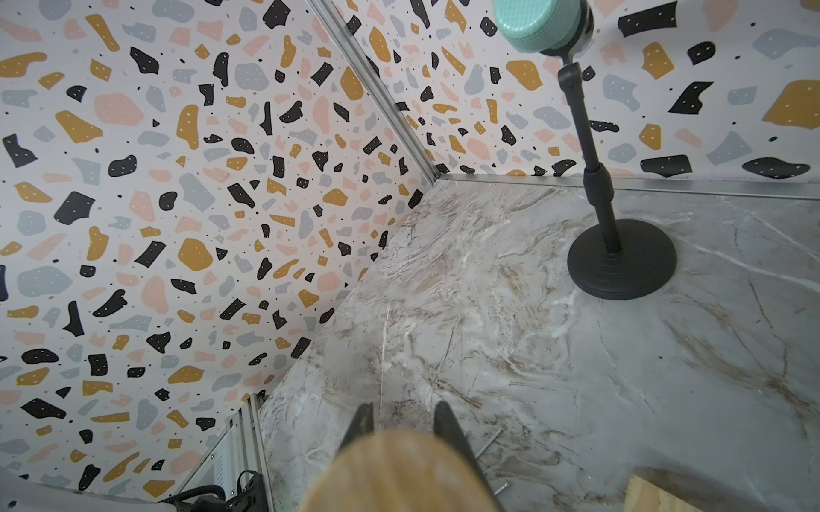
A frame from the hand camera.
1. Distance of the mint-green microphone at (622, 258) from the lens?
About 14.4 inches from the camera.
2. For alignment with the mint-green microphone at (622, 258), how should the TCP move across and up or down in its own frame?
Go 10.8 inches right and 3.1 inches down.
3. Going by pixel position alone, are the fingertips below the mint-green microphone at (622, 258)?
Yes.
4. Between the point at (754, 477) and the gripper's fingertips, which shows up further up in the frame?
In the frame, the gripper's fingertips appear further up.
